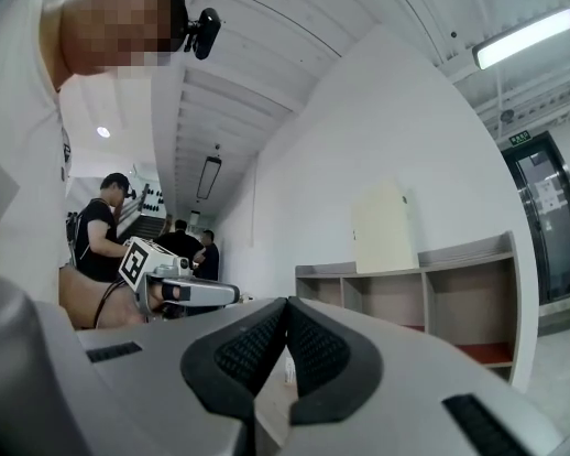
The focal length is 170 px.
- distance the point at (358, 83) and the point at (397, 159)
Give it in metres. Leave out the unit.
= 0.681
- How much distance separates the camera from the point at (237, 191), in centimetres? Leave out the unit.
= 304.4
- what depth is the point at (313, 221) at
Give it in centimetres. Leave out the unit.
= 105.4
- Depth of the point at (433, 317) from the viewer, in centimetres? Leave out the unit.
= 38.5
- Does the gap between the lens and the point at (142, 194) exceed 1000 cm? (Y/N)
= N
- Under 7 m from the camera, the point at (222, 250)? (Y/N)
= Y
